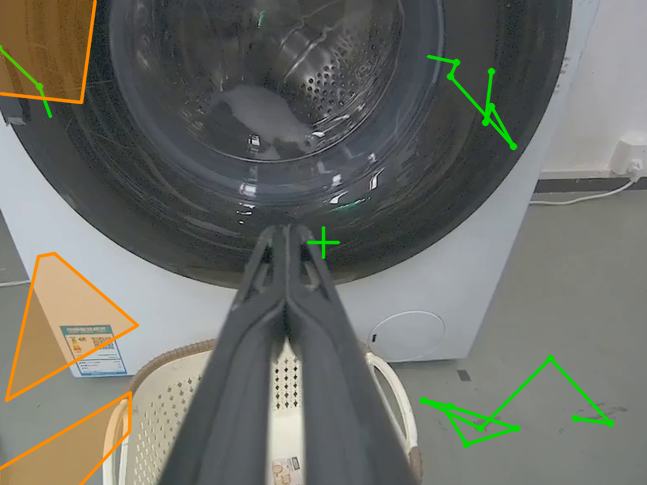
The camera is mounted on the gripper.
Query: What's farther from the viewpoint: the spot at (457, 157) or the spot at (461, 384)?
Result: The spot at (461, 384)
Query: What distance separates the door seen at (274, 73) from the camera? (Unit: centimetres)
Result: 41.1cm
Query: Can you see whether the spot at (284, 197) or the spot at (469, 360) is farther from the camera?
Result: The spot at (469, 360)
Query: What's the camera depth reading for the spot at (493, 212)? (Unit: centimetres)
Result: 50.4cm
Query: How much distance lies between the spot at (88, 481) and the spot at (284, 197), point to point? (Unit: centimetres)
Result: 44.6cm
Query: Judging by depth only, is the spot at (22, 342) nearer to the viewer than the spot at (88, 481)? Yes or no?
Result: No
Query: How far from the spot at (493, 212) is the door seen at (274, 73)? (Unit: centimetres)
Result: 30.5cm
